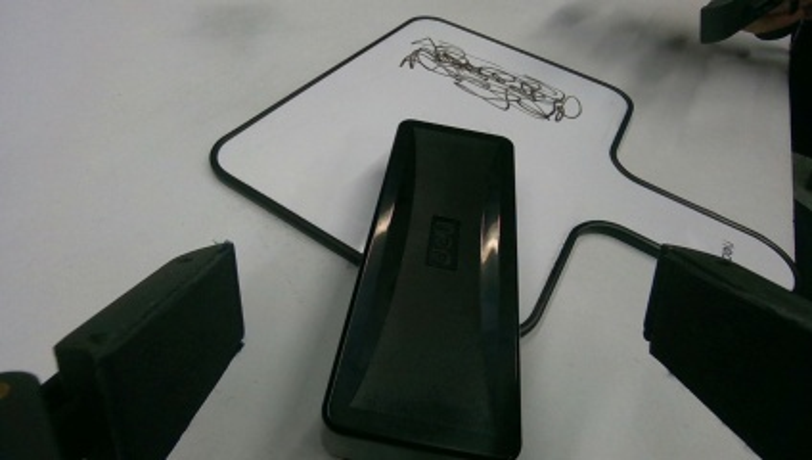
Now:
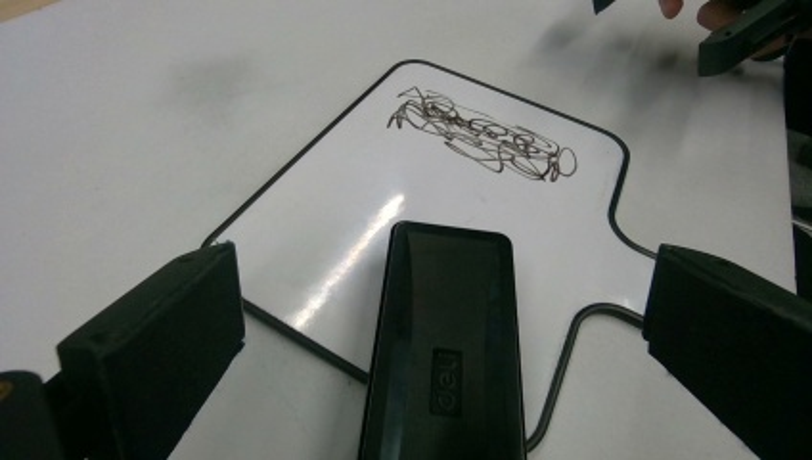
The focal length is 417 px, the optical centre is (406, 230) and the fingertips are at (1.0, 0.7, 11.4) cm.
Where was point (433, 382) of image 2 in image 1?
[430, 242]
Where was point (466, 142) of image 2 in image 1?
[475, 84]
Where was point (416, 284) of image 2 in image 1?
[419, 167]
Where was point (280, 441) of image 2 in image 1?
[276, 309]
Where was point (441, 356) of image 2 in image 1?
[439, 223]
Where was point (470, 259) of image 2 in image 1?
[472, 153]
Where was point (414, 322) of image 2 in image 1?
[415, 196]
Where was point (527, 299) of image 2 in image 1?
[526, 210]
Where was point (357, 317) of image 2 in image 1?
[358, 211]
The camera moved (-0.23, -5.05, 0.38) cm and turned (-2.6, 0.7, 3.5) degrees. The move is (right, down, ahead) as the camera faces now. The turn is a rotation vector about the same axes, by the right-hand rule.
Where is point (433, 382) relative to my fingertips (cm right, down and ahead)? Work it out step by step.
Same point in image 1: (430, 242)
Lens distortion: small
Corrected for the turn = (430, 242) rotated by (2.6, -0.7, -3.5) degrees = (425, 222)
Disparity in y = 222 − 382 = -160 px
Pixels from centre = 222 − 230 = -8 px
Depth = (focal length × move down − pixels from centre × move ahead) / disparity = (417 × (-5.05) − (-8) × 0.38) / (-160) = (-2105.85 − (-3.04)) / (-160) = -2102.81 / (-160) = 13.1 cm
Right of the camera = (x − centre x) × depth / focal length = (433 − 406) × 13.1 / 417 = 0.8 cm
Down from the camera = (y − centre y) × depth / focal length = (382 − 230) × 13.1 / 417 = 4.8 cm
From the fingertips = (right, down, depth) − fingertips = (0.8, 4.8, 13.1) − (1.0, 0.7, 11.4) = (-0.2, 4.1, 1.7) cm
Would closing now pinch that exact spot? no
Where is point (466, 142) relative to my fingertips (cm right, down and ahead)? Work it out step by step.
Same point in image 1: (475, 84)
Lens distortion: small
Corrected for the turn = (475, 84) rotated by (2.6, -0.7, -3.5) degrees = (461, 59)
Disparity in y = 59 − 142 = -83 px
Pixels from centre = 59 − 230 = -171 px
Depth = (focal length × move down − pixels from centre × move ahead) / disparity = (417 × (-5.05) − (-171) × 0.38) / (-83) = (-2105.85 − (-64.98)) / (-83) = -2040.87 / (-83) = 24.6 cm
Right of the camera = (x − centre x) × depth / focal length = (466 − 406) × 24.6 / 417 = 3.5 cm
Down from the camera = (y − centre y) × depth / focal length = (142 − 230) × 24.6 / 417 = -5.2 cm
From the fingertips = (right, down, depth) − fingertips = (3.5, -5.2, 24.6) − (1.0, 0.7, 11.4) = (2.5, -5.9, 13.2) cm
Would closing now pinch that exact spot? no
